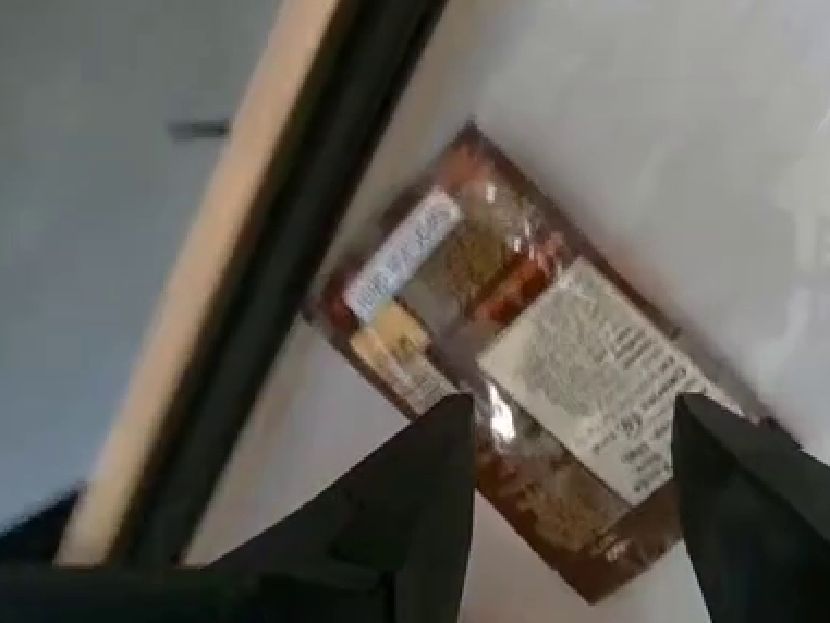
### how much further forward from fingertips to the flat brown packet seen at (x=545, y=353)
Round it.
approx. 8 centimetres

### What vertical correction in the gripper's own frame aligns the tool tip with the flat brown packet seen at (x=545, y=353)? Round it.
down 2 centimetres

